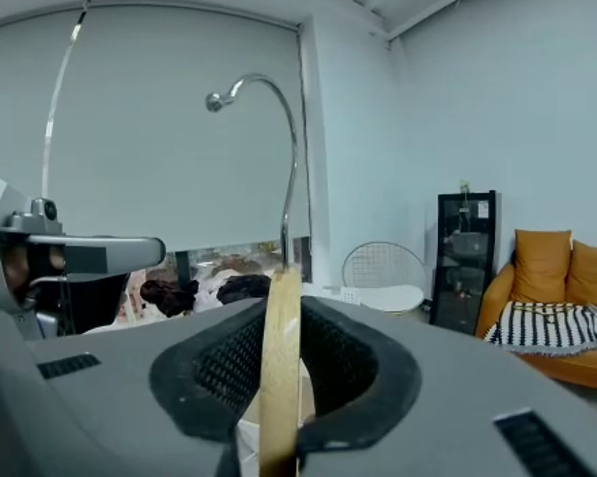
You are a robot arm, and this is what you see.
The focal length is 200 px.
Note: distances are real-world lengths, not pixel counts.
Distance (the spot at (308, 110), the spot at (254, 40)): 28.1 in
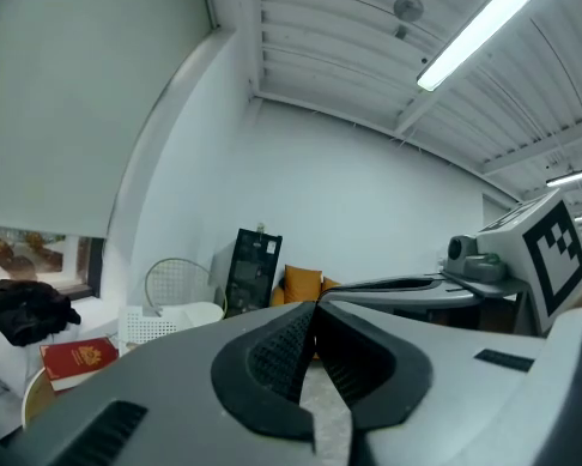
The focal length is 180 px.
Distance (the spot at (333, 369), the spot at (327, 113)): 98.0 in
